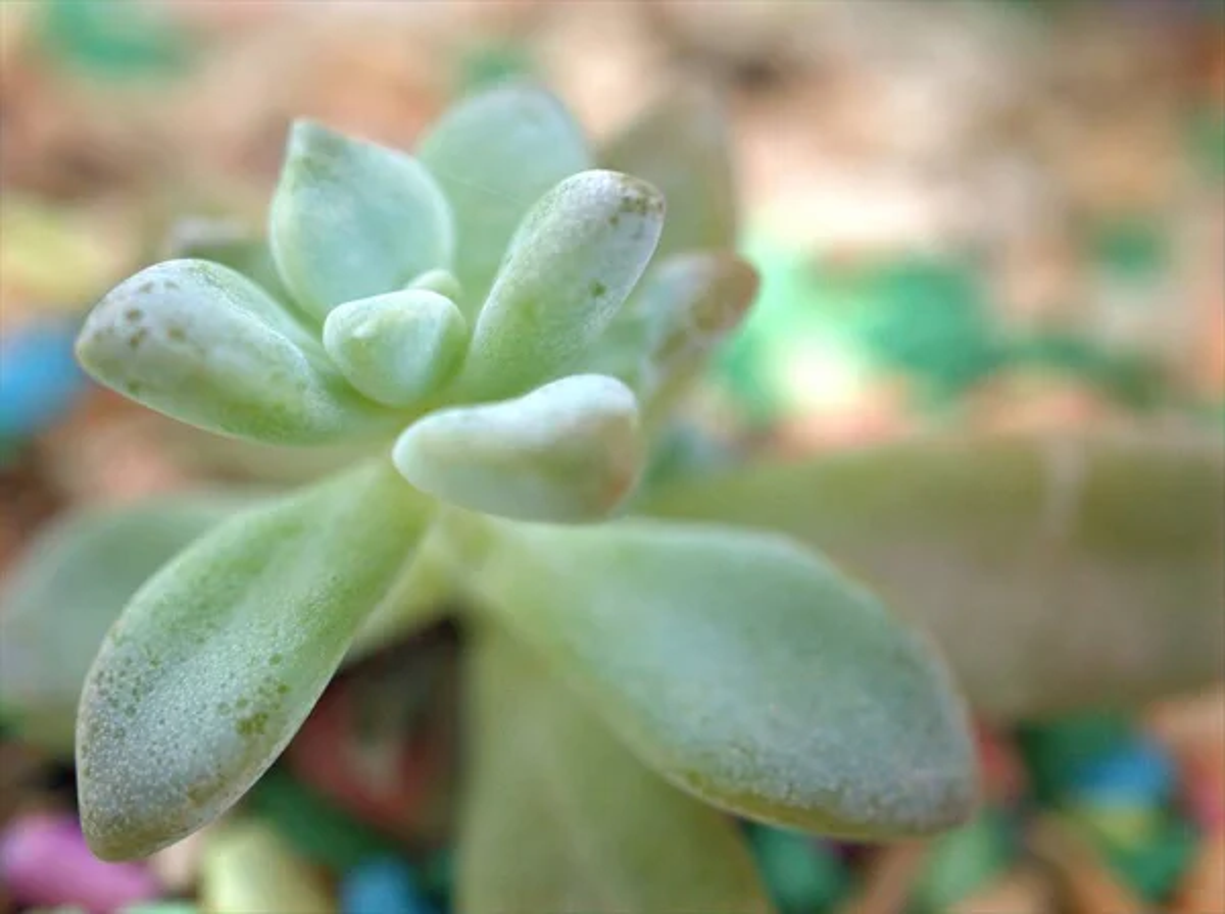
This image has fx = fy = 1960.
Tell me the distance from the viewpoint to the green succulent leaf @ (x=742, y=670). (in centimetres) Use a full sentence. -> The depth of the green succulent leaf @ (x=742, y=670) is 10 centimetres.
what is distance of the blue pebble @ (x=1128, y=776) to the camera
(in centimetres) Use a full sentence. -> The distance between the lens and the blue pebble @ (x=1128, y=776) is 12 centimetres.
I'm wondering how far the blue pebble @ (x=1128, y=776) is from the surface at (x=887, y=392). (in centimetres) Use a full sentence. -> Measured point to point, the surface at (x=887, y=392) and the blue pebble @ (x=1128, y=776) are 4 centimetres apart.
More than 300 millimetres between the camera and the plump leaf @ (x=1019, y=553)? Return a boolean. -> false
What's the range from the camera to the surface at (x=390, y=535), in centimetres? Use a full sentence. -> The surface at (x=390, y=535) appears at a camera distance of 10 centimetres.
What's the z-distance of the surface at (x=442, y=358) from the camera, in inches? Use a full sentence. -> The surface at (x=442, y=358) lies at roughly 4 inches from the camera.
